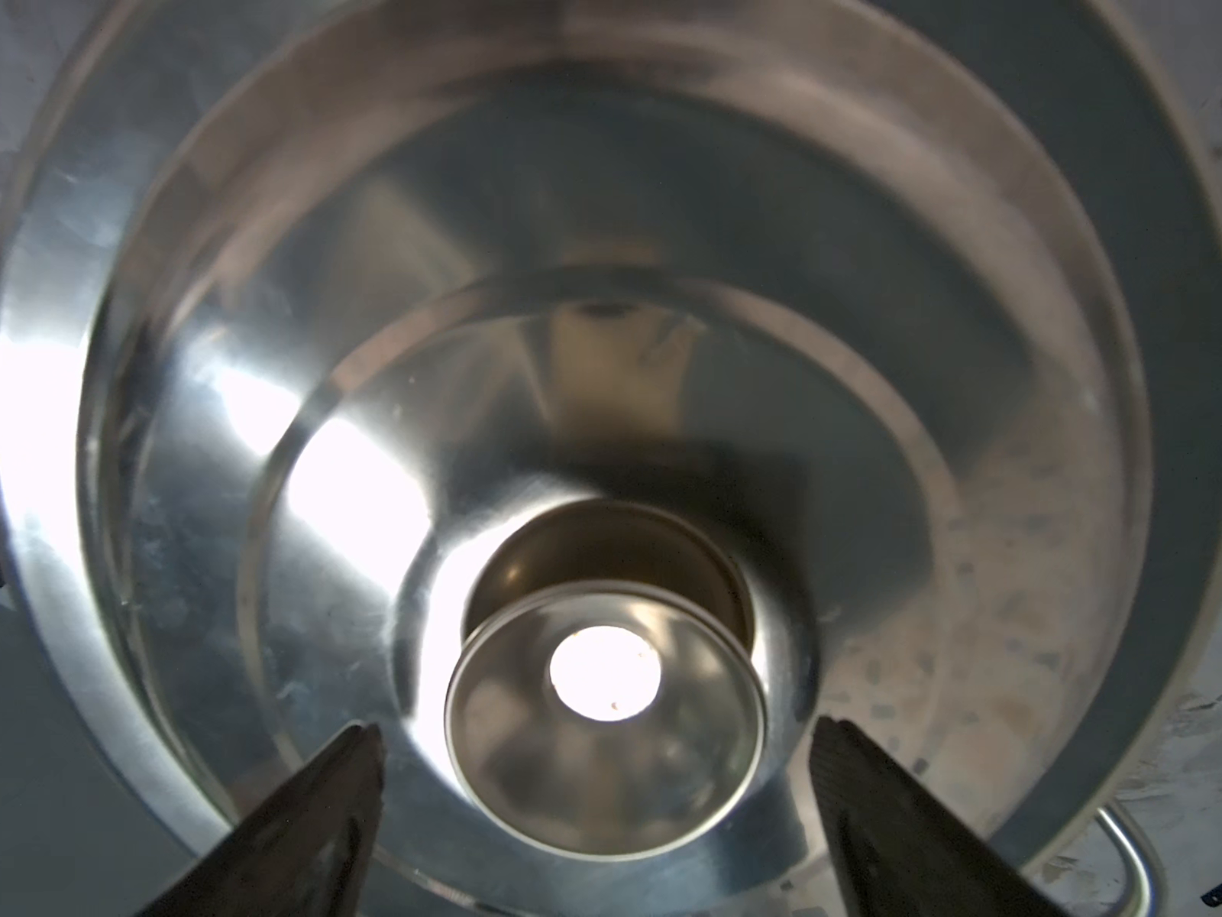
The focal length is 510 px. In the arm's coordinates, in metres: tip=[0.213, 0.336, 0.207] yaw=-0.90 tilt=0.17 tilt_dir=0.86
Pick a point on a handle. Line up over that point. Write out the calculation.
Handle: at (1139, 864)
Spot straight below the gripper: (606, 706)
Error right in the picture ≈ 0.132 m
Error up in the picture ≈ -0.050 m
Picture right, in the arm's axes = (cos(yaw), sin(yaw)) = (cos(-0.90), sin(-0.90)) = (0.622, -0.783)
Picture up, in the arm's axes = (-sin(yaw), cos(yaw)) = (0.783, 0.622)
Move = error right × picture right + error up × picture up = 0.132 × (0.622, -0.783) + (-0.050) × (0.783, 0.622) = (0.043, -0.134) m
New position = tip + move = (0.213, 0.336) + (0.043, -0.134) = (0.256, 0.202) m
Distance to move = √(0.043² + (-0.134)²) = 0.141 m
Lined up before the move (within 0.02 m)? 0.141 ≥ 0.02, so no
